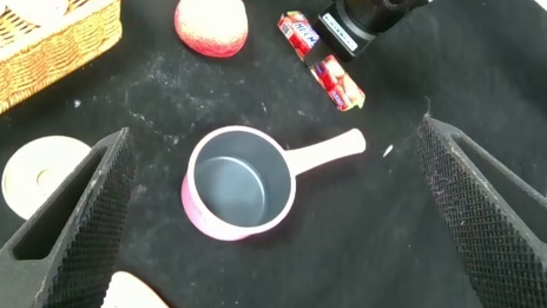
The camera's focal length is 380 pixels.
Could you check which is nearer to the camera, the surface at (402, 177) or the surface at (383, 279)? Answer: The surface at (383, 279), it seems.
Can you tell if the pink saucepan at (237, 184) is more than 75 cm away from the camera? Answer: No.
Distance of the surface at (50, 161) from the lens? A rough figure will do. Answer: Roughly 26 cm.
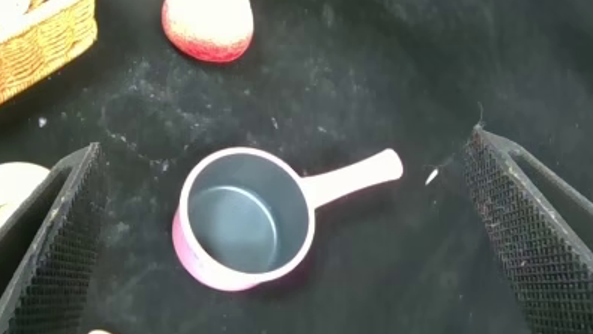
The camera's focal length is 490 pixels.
Could you check which is nearer to the camera, the pink pot at (244, 219) or the surface at (262, 92)? Answer: The pink pot at (244, 219), it seems.
Can you tell if the surface at (417, 105) is more than 30 cm away from the camera? Answer: Yes.
Distance of the surface at (432, 211) from the lens? A rough figure will do. Answer: Roughly 42 cm.
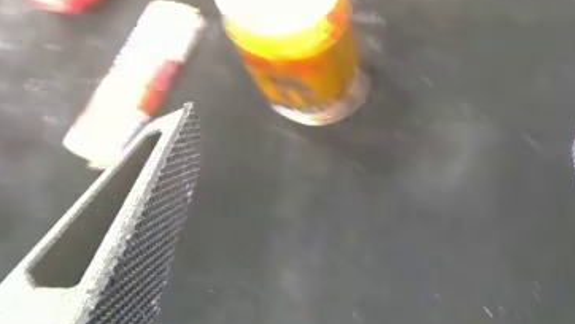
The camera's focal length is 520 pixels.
Could you check which is nearer to the camera, the surface at (536, 296) or the surface at (294, 161)? Answer: The surface at (536, 296), it seems.
Can you tell if the gold can at (289, 29) is more than 10 cm away from the camera? Answer: Yes.
Distance of the surface at (7, 134) from the lens? A rough figure will do. Answer: Roughly 40 cm.
